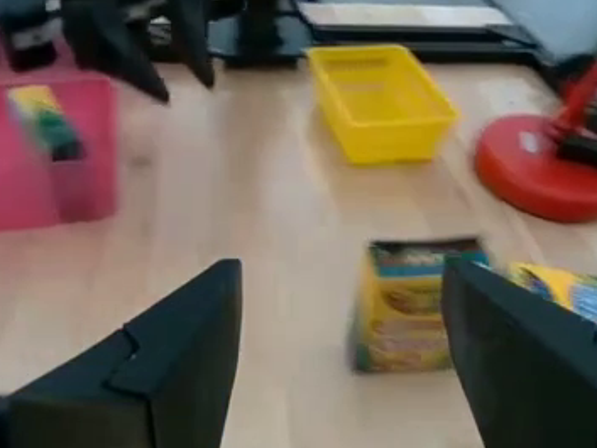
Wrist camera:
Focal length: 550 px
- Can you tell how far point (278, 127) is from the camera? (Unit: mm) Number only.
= 567
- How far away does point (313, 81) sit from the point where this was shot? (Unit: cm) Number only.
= 58.1
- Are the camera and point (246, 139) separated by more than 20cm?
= yes
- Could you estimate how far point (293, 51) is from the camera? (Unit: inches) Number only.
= 25.5
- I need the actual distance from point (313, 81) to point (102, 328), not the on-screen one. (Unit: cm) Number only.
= 33.7
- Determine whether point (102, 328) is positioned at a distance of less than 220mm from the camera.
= no
